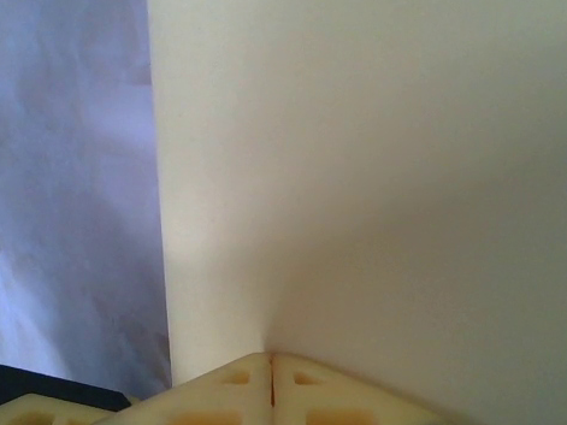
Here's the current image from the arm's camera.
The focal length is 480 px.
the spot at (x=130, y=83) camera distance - 11.5 cm
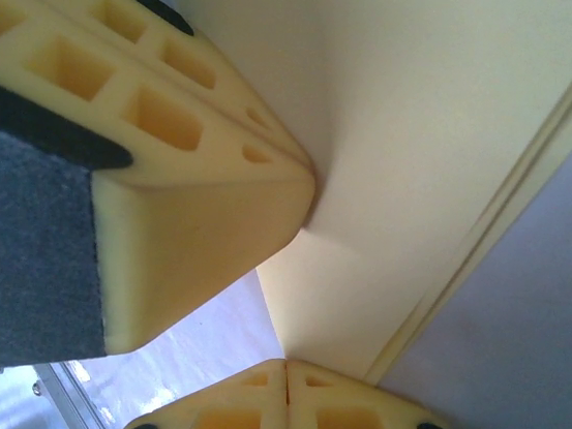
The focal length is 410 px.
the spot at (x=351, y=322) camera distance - 7.6 cm
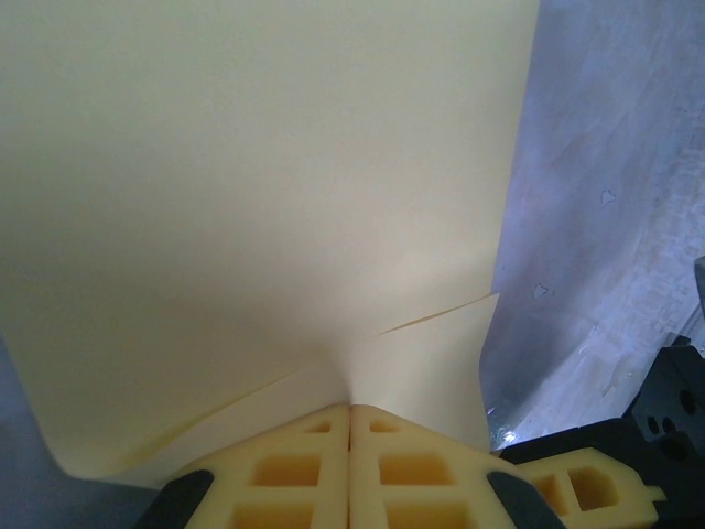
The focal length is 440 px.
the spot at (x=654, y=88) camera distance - 16.7 cm
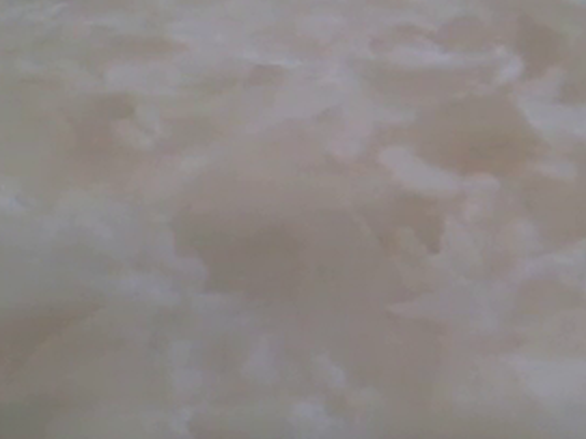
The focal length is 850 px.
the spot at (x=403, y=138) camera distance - 25.1 cm
